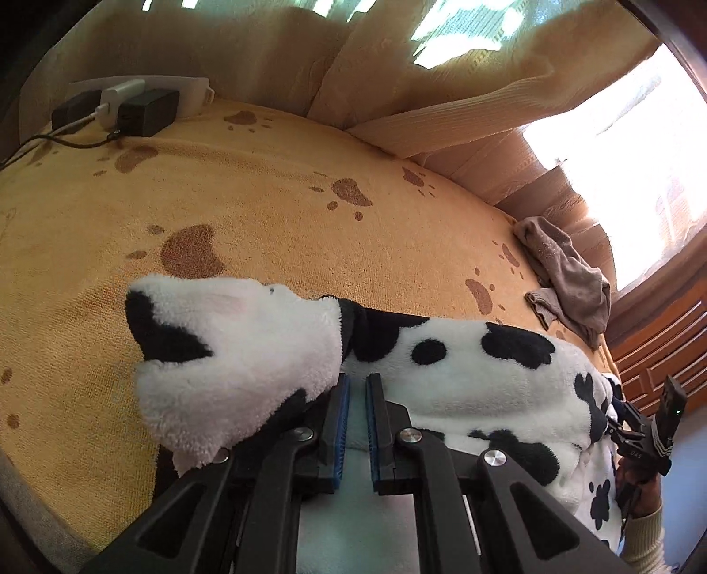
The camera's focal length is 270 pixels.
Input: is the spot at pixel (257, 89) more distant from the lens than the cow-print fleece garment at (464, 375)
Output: Yes.
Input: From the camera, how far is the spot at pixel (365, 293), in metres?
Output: The camera is 0.181 metres from the spot at pixel (365, 293).
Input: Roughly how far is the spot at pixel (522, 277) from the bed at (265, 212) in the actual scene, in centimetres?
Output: About 34.8 centimetres, straight-line.
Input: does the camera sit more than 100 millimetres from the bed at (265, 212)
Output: Yes.
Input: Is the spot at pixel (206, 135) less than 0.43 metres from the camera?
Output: Yes.
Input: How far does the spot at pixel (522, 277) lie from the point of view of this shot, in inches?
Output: 13.4 inches from the camera.
